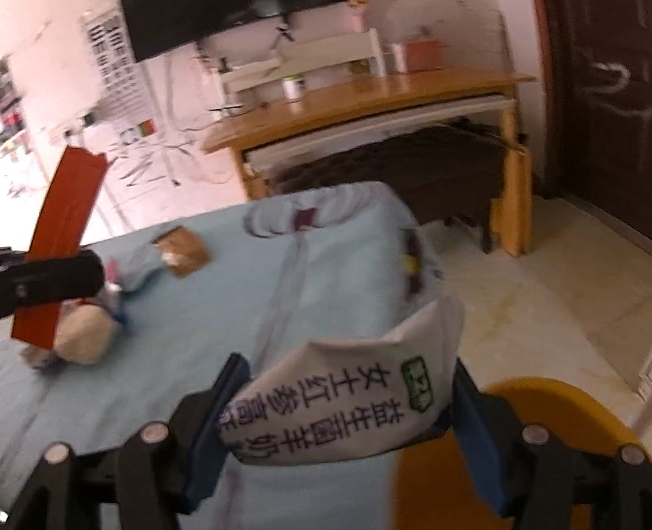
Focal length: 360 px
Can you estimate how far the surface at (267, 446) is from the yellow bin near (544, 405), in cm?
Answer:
That's roughly 26.7 centimeters.
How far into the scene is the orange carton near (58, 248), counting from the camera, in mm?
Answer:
The camera is 124 millimeters from the orange carton near (58, 248).
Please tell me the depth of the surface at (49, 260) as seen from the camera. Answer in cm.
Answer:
Its depth is about 11.7 centimeters.
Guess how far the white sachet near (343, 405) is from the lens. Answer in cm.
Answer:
Approximately 8.8 centimeters.
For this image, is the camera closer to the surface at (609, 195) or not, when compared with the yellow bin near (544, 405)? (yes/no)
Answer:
no
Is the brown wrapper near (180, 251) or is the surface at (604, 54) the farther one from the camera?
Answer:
That would be the surface at (604, 54).
